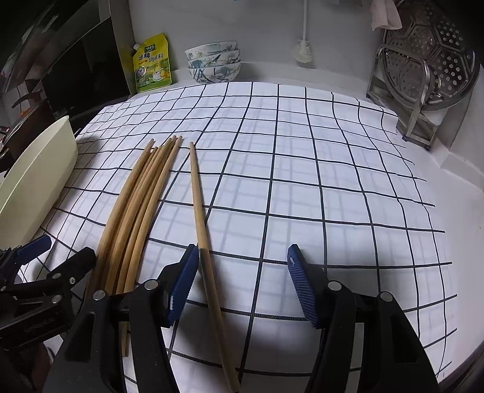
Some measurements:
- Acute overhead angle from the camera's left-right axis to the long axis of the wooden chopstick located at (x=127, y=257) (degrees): 67
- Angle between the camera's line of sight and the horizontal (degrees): 51
